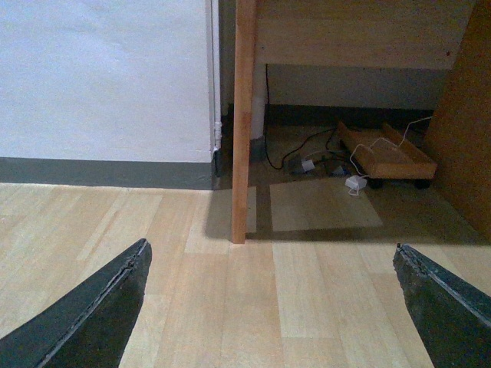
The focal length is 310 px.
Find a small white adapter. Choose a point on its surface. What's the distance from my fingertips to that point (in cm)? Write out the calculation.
Where the fingertips would meet: pixel (272, 252), depth ≈ 10.2 cm
Small white adapter: pixel (355, 182), depth ≈ 111.2 cm
Forward = object depth - fingertip depth = 111.2 - 10.2 = 101.0 cm
Right of the fingertips ≈ 39.3 cm
Down from the fingertips ≈ -4.4 cm
Total distance = √(forward² + right² + down²) = √(101.0² + 39.3² + (-4.4)²) = 108.5 cm
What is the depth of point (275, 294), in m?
0.729
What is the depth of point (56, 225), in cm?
92.6
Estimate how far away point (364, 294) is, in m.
0.733
